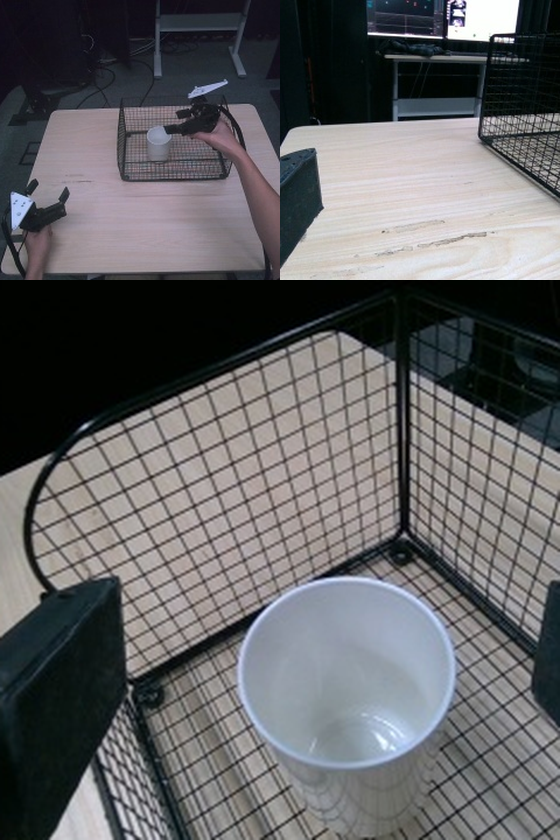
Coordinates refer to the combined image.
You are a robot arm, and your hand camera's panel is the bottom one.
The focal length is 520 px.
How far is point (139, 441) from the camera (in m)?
0.488
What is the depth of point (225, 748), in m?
0.276
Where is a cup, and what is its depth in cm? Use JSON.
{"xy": [346, 697], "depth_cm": 26.1}
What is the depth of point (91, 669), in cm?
7.8
